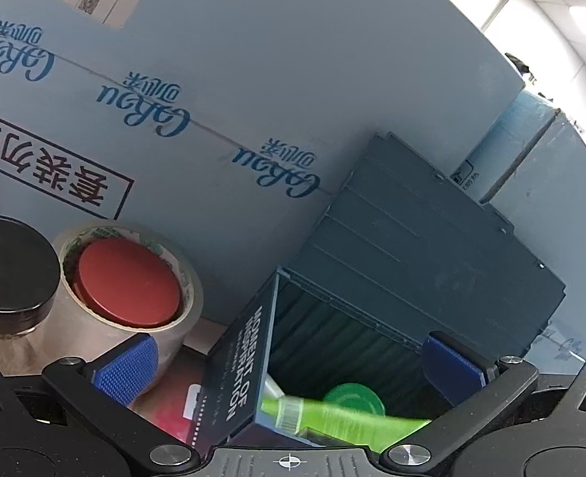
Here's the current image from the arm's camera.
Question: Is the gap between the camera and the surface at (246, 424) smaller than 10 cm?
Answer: nope

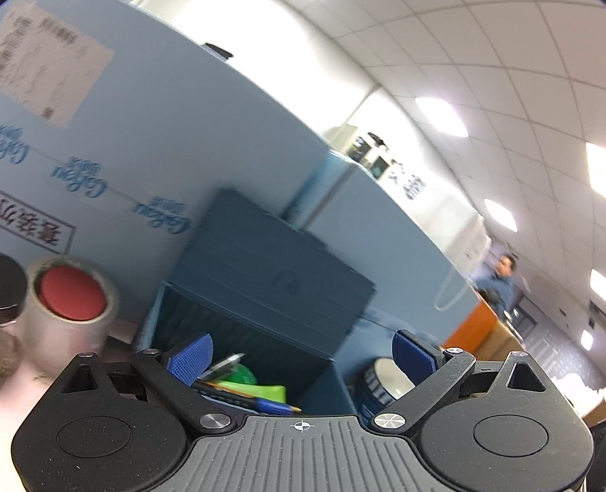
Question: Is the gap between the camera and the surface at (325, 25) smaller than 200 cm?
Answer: nope

